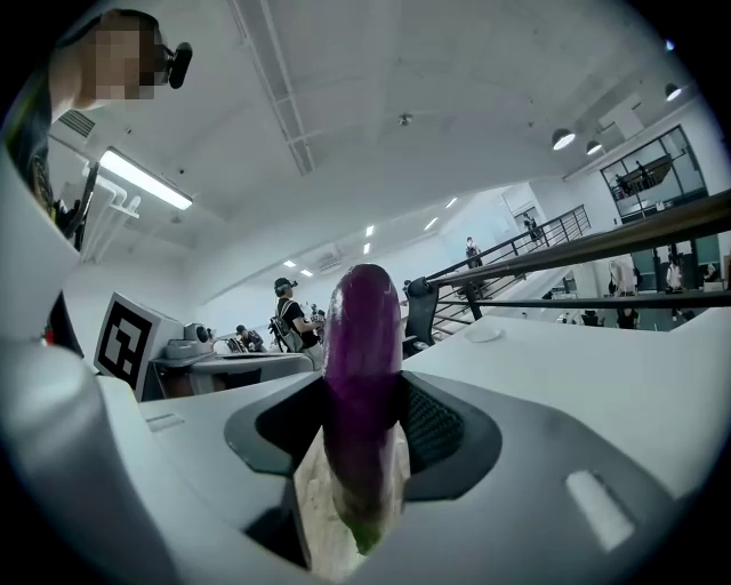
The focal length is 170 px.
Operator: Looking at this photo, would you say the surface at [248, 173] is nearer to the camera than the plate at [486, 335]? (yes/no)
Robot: No.
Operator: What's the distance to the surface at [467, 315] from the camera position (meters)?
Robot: 2.892m from the camera.
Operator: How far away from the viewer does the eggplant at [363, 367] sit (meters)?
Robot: Maybe 0.094m.
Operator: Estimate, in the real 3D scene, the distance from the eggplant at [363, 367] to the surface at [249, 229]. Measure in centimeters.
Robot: Just about 321.8cm.
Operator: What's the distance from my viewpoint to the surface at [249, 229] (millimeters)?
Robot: I'd estimate 2449mm.
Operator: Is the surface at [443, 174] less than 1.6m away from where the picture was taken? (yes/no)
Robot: No.
